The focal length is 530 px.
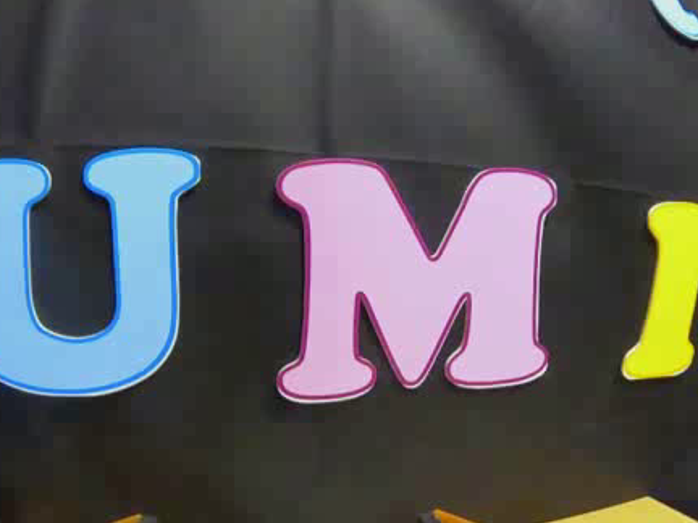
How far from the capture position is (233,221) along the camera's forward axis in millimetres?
554

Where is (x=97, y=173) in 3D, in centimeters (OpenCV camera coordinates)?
(-27.7, -11.6, 52.0)

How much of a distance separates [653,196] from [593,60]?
222mm

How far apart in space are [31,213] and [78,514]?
0.504 meters

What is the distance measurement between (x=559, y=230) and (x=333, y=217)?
0.286m

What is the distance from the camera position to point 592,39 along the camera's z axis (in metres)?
0.597

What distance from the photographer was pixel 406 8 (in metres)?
0.563

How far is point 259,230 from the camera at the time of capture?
1.836 feet

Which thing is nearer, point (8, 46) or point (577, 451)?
point (8, 46)

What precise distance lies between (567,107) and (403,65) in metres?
0.224

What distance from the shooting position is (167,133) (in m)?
0.534

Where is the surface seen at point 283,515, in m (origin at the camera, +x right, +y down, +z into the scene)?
(-0.082, 0.402, 0.634)

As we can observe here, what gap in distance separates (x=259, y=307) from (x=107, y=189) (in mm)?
230

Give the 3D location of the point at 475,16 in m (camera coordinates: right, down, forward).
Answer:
(0.168, -0.350, 0.572)

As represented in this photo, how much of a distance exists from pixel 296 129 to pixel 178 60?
0.168 m

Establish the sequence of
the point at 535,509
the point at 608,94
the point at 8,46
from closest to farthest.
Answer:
1. the point at 8,46
2. the point at 608,94
3. the point at 535,509

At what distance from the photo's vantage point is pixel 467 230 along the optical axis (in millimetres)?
594

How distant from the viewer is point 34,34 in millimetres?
494

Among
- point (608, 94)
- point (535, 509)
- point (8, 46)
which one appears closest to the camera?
point (8, 46)

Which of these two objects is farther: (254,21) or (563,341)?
(563,341)

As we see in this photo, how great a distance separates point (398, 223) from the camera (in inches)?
22.88

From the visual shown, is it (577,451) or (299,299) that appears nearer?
(299,299)

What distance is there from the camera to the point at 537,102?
1.952ft
